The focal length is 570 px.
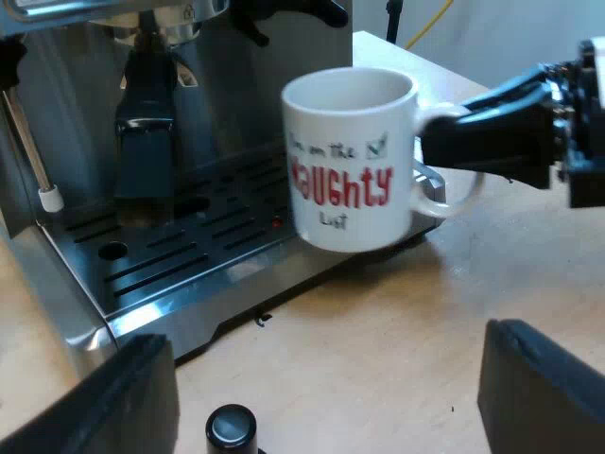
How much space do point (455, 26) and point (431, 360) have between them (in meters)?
1.265

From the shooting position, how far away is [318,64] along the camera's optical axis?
488 mm

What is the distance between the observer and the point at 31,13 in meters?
0.233

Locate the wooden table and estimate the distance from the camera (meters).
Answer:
(397,350), 0.407 meters

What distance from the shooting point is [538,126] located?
0.301 m

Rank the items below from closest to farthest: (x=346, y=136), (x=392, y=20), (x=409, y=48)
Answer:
1. (x=346, y=136)
2. (x=392, y=20)
3. (x=409, y=48)

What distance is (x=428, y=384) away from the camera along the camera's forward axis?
15.22 inches

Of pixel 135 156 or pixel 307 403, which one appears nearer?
pixel 135 156

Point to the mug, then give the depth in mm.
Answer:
[350, 161], 325 mm

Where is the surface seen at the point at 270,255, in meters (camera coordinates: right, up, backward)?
(-0.027, -0.010, -0.395)

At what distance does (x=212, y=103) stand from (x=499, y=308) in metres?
0.271

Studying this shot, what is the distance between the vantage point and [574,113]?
29.2 cm

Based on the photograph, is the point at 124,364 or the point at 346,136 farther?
the point at 346,136

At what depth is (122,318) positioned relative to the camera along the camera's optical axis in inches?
13.43

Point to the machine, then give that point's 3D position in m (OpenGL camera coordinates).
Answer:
(217, 95), at (-0.070, 0.111, -0.437)

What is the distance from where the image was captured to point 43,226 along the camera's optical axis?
399 mm

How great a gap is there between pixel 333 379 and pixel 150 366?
29.3 cm

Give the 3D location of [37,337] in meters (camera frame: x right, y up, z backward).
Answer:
(-0.186, -0.065, -0.395)

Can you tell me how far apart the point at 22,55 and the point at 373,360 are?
29.0 centimetres

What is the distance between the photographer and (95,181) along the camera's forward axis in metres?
0.407
